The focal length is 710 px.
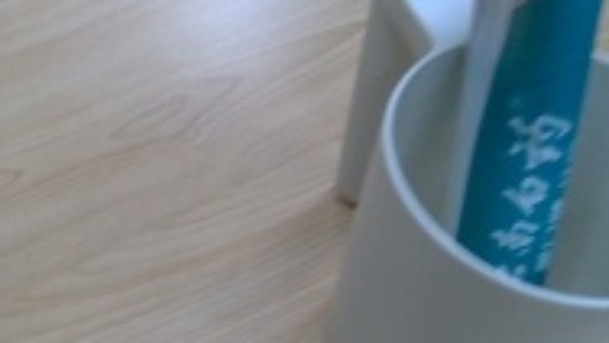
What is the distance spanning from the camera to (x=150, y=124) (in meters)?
0.28

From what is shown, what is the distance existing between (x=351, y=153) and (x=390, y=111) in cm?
8.9

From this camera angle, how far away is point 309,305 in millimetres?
238

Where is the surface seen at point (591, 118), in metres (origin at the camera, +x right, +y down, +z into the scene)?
(0.072, -0.013, 0.190)

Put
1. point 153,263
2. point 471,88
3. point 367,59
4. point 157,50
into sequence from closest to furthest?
point 471,88, point 367,59, point 153,263, point 157,50

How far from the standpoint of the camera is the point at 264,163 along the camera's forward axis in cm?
27.6

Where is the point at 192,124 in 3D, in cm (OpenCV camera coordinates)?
(-4.6, -1.9, 28.4)

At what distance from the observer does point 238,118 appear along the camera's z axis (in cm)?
28.9

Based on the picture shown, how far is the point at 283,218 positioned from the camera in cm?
26.0

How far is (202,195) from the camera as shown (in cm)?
26.2

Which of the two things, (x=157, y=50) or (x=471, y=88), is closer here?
(x=471, y=88)

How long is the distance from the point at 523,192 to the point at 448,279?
0.03 meters

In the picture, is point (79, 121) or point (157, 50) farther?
point (157, 50)

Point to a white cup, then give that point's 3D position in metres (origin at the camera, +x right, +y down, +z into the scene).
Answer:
(461, 341), at (0.035, 0.039, 0.160)

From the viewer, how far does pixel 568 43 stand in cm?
14.8

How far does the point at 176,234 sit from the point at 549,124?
14.0 cm

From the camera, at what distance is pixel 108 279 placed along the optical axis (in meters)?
0.23
